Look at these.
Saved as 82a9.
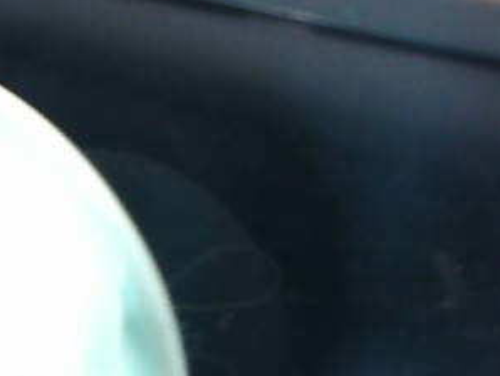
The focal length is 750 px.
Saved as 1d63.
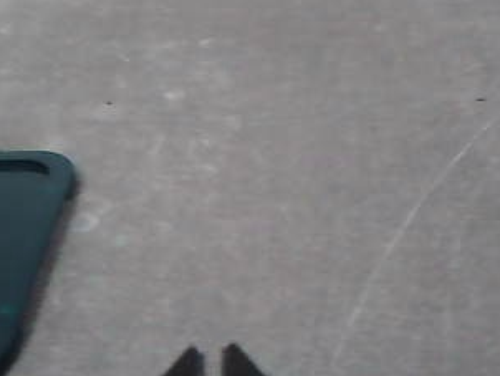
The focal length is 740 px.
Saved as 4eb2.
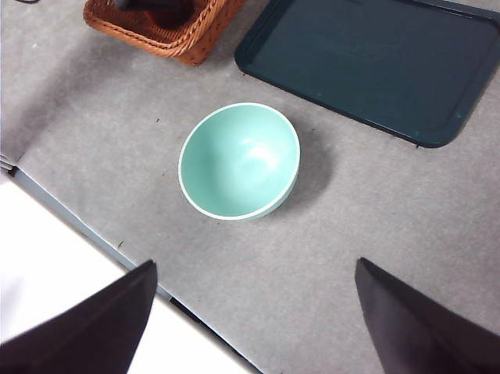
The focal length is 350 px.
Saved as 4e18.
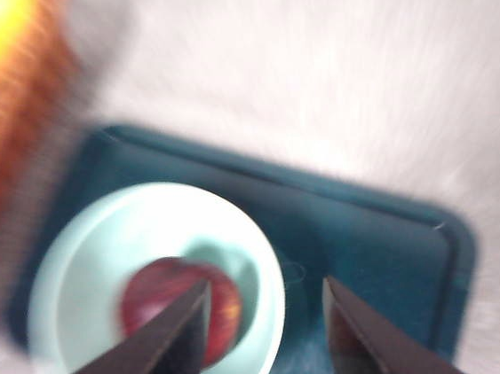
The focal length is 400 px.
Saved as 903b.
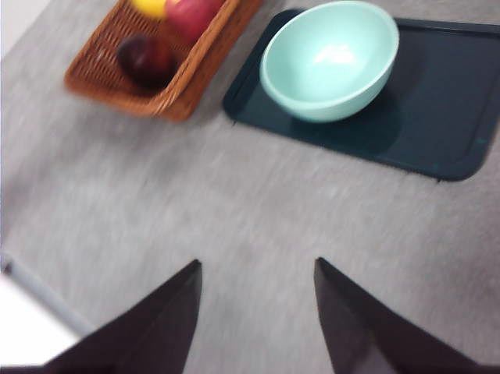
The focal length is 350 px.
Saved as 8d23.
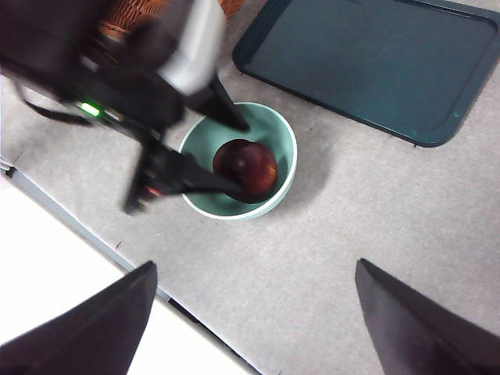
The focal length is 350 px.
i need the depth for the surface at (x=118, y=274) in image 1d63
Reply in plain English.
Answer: The distance between the lens and the surface at (x=118, y=274) in image 1d63 is 32.0cm.
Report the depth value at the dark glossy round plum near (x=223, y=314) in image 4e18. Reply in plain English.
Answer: The dark glossy round plum near (x=223, y=314) in image 4e18 lies at roughly 19.7cm from the camera.
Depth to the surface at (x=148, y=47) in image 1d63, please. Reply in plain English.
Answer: By my estimate, the surface at (x=148, y=47) in image 1d63 is 52.5cm from the camera.
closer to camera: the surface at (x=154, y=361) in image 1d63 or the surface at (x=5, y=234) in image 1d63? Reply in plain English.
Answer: The surface at (x=154, y=361) in image 1d63 and the surface at (x=5, y=234) in image 1d63 differ in depth, and the closer of them is the surface at (x=154, y=361) in image 1d63.
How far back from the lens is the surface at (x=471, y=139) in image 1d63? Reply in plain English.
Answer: From where the picture was taken, the surface at (x=471, y=139) in image 1d63 is about 41.6cm away.
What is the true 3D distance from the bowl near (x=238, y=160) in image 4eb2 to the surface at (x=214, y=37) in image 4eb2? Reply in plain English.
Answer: The distance from the bowl near (x=238, y=160) in image 4eb2 to the surface at (x=214, y=37) in image 4eb2 is 17.4cm.
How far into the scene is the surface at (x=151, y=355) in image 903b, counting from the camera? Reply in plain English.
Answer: In camera coordinates, the surface at (x=151, y=355) in image 903b has a depth of 8.0cm.
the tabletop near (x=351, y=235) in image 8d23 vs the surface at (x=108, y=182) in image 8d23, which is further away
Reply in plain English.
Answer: Between the tabletop near (x=351, y=235) in image 8d23 and the surface at (x=108, y=182) in image 8d23, the greater distance from the camera belongs to the surface at (x=108, y=182) in image 8d23.
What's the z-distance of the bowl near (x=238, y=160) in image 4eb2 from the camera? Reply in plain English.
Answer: From where the picture was taken, the bowl near (x=238, y=160) in image 4eb2 is about 38.7cm away.
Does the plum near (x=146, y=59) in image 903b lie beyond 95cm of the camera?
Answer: No
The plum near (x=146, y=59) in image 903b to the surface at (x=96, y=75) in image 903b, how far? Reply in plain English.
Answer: The distance of the plum near (x=146, y=59) in image 903b from the surface at (x=96, y=75) in image 903b is about 10.3cm.
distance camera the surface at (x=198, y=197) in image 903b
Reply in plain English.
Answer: The camera depth at the surface at (x=198, y=197) in image 903b is 37.1cm.
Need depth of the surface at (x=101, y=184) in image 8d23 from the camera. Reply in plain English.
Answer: The camera sees the surface at (x=101, y=184) in image 8d23 at a depth of 43.2cm.
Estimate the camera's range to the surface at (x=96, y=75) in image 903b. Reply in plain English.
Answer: The surface at (x=96, y=75) in image 903b is at a depth of 47.2cm.
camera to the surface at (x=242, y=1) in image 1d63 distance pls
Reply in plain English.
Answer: Along the camera's viewing axis, the surface at (x=242, y=1) in image 1d63 is 60.2cm out.
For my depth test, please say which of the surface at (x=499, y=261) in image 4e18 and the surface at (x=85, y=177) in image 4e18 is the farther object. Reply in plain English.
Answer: Checking the surface at (x=499, y=261) in image 4e18 against the surface at (x=85, y=177) in image 4e18, the farther from the camera turns out to be the surface at (x=85, y=177) in image 4e18.
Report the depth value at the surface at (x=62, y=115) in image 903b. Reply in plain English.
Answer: By my estimate, the surface at (x=62, y=115) in image 903b is 52.2cm from the camera.
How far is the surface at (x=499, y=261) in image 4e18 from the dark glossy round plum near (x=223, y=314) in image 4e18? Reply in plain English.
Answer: The distance of the surface at (x=499, y=261) in image 4e18 from the dark glossy round plum near (x=223, y=314) in image 4e18 is about 15.4cm.
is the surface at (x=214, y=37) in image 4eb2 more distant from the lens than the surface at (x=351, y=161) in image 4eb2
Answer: Yes
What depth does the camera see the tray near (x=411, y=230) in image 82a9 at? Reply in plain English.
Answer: From the lens, the tray near (x=411, y=230) in image 82a9 is about 14.9cm away.
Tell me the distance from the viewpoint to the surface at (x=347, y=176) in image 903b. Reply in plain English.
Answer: Measured from the camera, the surface at (x=347, y=176) in image 903b is 32.2cm away.
